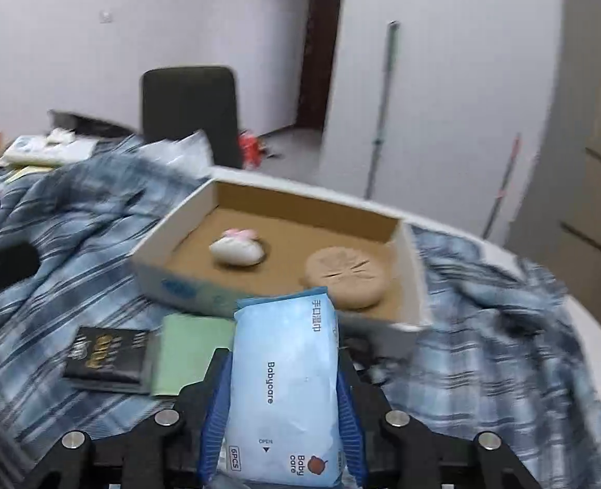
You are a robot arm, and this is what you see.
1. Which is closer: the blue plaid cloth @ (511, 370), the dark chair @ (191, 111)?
blue plaid cloth
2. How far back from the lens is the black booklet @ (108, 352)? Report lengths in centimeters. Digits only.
18.0
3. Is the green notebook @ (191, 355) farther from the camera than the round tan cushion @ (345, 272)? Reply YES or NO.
NO.
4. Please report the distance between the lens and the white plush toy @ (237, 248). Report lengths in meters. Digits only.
0.294
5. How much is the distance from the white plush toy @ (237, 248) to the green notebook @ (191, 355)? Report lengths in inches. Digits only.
4.7
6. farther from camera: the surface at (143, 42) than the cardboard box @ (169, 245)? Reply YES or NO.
YES.
